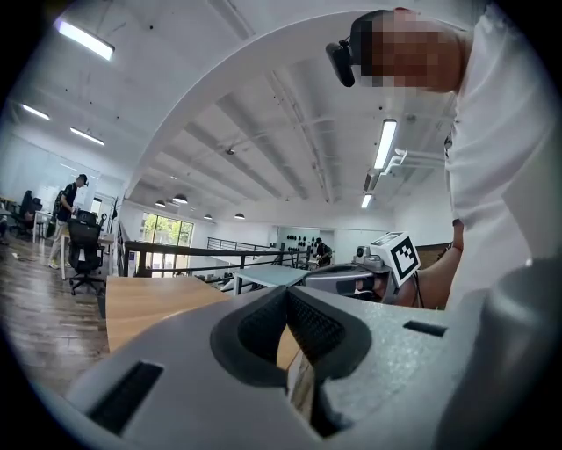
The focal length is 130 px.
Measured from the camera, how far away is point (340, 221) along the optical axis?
222.21 inches

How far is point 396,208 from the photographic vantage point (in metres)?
4.452

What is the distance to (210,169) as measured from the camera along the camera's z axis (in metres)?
4.543

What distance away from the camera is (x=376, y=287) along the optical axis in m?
0.163

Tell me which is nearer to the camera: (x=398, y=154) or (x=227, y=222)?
(x=398, y=154)

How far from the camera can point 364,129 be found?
2.041m

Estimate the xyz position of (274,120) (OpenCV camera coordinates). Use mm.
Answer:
(-182, -2163, 2395)

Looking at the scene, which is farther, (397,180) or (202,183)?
(202,183)

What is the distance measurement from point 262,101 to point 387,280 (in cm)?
299.7

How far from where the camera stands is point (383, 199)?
14.354 feet

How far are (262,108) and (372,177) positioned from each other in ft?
8.923

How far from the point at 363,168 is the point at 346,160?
61.6 cm

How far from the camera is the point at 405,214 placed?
12.600ft

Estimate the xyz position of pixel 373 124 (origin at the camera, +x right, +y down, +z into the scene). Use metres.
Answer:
(1.693, -1.849, 1.849)

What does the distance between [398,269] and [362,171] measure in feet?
13.812

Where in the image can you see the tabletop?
(158, 302)

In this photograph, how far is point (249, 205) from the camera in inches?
280.40

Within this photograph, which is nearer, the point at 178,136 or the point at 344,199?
the point at 178,136
